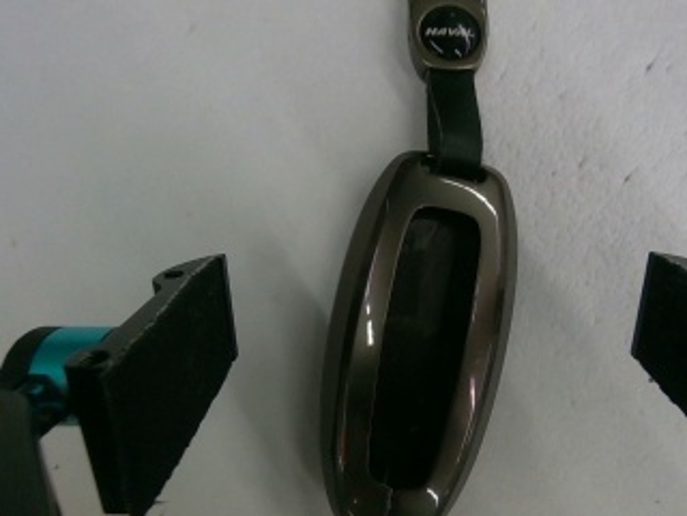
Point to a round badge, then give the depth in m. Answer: (447, 33), 0.117 metres
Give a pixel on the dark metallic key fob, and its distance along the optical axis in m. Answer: (417, 355), 0.107 metres
